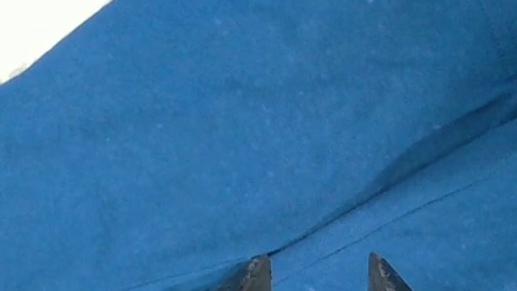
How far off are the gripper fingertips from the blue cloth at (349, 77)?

10.2 cm

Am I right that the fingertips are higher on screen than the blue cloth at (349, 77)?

no

